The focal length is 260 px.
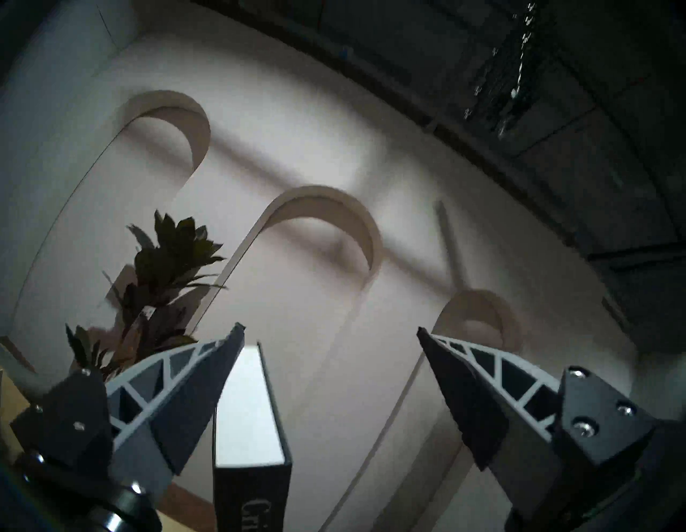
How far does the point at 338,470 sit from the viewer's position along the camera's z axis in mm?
1406

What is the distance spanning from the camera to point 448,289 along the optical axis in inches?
67.41

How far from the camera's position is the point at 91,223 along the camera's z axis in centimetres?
147.2

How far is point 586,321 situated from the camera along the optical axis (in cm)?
197.1

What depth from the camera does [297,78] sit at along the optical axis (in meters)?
1.714

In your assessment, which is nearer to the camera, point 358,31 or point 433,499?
point 433,499

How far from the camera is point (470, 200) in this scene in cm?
185.7

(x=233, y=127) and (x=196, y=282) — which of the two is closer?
(x=196, y=282)

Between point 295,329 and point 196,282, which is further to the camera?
point 295,329

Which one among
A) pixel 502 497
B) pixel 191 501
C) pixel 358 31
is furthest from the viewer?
pixel 358 31

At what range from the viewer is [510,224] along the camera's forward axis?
6.255 feet

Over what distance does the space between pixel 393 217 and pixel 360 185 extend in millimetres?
302

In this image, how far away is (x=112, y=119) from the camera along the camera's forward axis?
144.4cm

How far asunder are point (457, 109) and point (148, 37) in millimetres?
3198

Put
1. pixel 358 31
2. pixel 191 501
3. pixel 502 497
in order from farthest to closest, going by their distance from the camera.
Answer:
pixel 358 31, pixel 502 497, pixel 191 501

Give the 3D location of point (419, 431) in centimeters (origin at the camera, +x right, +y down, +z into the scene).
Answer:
(58.7, 118.9, 172.3)

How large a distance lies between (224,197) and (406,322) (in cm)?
134.6

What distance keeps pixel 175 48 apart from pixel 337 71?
48.26 inches

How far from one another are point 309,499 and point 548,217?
275.7 cm

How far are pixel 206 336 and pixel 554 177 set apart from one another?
4.644 meters

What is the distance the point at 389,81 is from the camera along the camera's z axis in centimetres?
180.3

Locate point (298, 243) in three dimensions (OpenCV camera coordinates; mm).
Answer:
(-260, -140, 1750)

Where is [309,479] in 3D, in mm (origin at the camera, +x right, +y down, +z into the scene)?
(-160, 1253, 1367)
